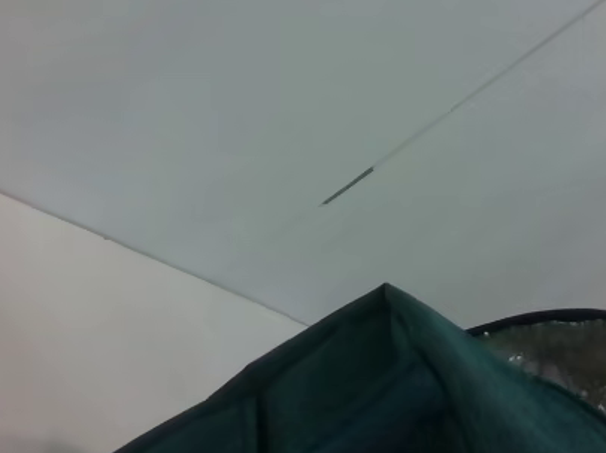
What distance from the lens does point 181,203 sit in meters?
0.570

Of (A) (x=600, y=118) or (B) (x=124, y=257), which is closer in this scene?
(B) (x=124, y=257)

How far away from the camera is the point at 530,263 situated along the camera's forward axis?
3.335ft

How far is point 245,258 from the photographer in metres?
0.675

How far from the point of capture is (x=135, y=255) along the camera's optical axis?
1.894 ft

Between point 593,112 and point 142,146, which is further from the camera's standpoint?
point 593,112

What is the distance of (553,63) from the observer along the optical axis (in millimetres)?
649

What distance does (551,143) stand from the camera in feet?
2.516

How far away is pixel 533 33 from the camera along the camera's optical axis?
0.601 m

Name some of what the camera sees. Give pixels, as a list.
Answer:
- blue bag [402, 452]

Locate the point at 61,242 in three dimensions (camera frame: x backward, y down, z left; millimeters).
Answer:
(-495, 8, 131)

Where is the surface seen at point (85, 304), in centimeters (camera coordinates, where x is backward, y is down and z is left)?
(-47.2, 4.0, 11.2)

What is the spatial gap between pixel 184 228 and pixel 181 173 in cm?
6.4

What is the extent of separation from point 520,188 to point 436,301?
7.79 inches

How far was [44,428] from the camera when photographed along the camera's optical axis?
37.0 centimetres

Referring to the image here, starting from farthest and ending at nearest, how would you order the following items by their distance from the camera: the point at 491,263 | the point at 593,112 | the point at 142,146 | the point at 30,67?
the point at 491,263 > the point at 593,112 > the point at 142,146 > the point at 30,67

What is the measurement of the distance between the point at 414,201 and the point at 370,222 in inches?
1.57

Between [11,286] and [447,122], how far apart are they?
34.6cm
